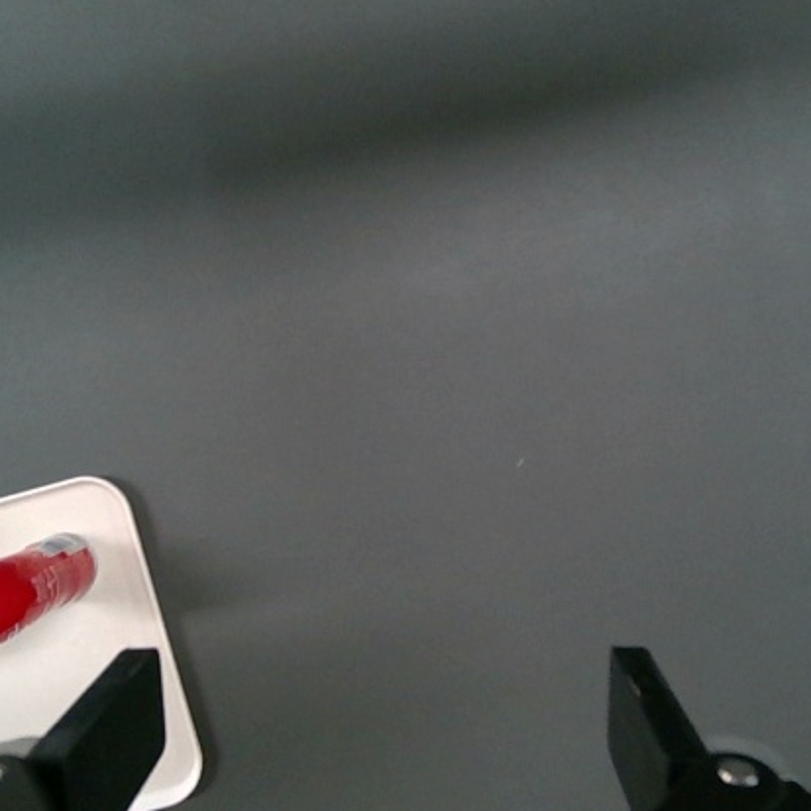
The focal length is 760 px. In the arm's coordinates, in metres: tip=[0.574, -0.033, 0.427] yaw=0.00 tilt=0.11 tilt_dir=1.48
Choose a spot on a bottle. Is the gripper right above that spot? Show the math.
Bottle: pixel (4, 595)
Spot straight below the gripper: (411, 461)
Gap right in the image ~ -0.252 m
Gap up in the image ~ -0.067 m
Image right, in the arm's axes = (cos(yaw), sin(yaw)) = (cos(0.00), sin(0.00)) = (1.000, 0.000)
Image up, in the arm's axes = (-sin(yaw), cos(yaw)) = (0.000, 1.000)
Move = gap right * image right + gap up * image up = -0.252 * (1.000, 0.000) + (-0.067) * (0.000, 1.000) = (-0.252, -0.067) m
Target = tip + move = (0.574, -0.033) + (-0.252, -0.067) = (0.322, -0.100) m
Length of the move = sqrt((-0.252)**2 + (-0.067)**2) = 0.261 m
Lined up (within 0.02 m)? 0.261 >= 0.02, so no
